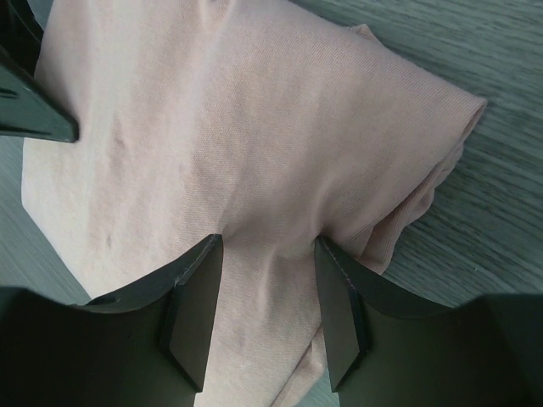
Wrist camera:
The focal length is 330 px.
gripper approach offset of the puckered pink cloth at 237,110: 0.04 meters.
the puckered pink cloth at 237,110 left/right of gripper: Left.
